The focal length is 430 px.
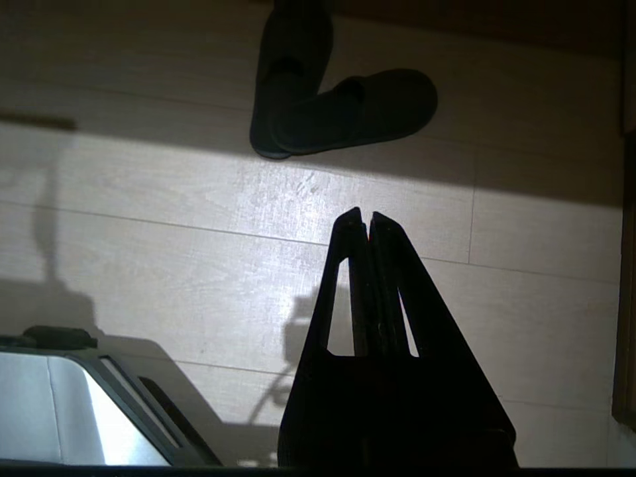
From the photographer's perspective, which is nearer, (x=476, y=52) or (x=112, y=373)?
(x=112, y=373)

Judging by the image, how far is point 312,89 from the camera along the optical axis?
26.98 inches

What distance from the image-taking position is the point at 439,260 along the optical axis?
658 millimetres

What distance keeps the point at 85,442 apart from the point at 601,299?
71.6 cm

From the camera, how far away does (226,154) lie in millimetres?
678

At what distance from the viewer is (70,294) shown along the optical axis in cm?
64.4

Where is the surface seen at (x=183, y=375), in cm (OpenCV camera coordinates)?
(-19.7, 20.1, 63.0)

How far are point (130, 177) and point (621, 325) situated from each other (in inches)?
31.58

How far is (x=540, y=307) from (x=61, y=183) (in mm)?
767

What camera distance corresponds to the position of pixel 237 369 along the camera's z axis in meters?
0.632

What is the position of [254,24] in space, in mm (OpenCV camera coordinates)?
(-105, -356, 712)

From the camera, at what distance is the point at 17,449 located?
14.94 inches

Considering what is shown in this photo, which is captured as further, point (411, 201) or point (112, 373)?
point (411, 201)

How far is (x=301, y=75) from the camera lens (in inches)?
26.50

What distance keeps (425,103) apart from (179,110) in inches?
15.50

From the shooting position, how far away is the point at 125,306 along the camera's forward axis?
0.643 metres

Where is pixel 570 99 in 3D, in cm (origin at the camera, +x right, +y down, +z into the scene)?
(43.0, -23.7, 70.3)

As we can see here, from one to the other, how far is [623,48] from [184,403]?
3.030ft

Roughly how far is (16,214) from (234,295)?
354mm

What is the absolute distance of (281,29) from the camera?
678 millimetres

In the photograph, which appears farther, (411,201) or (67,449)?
(411,201)
